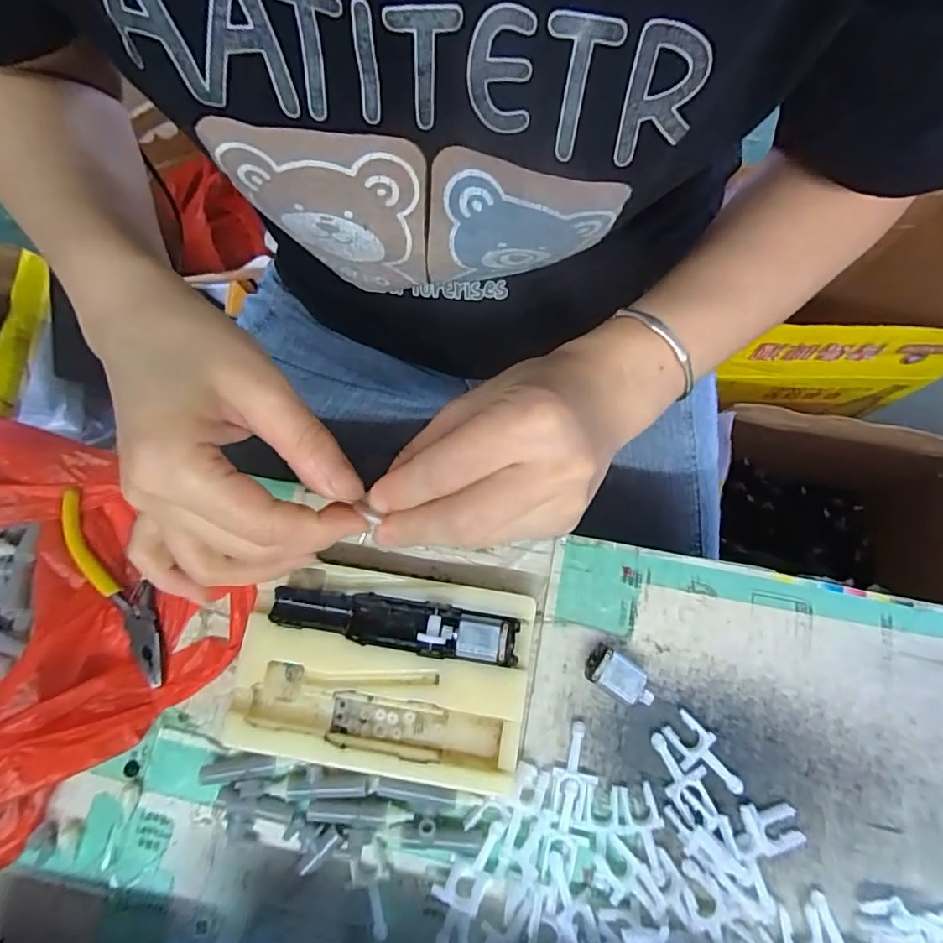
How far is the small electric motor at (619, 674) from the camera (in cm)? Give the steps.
Opposite edges: (588, 655), (653, 701)
Actual size ≈ 3.8 cm
Size in the image = sqrt((653 - 588)^2 + (701 - 655)^2) = 80 px
Focal length ≈ 540 px
Distance = focal length * actual size / size in the image = 540 * 3.8 / 80 = 25.6 cm
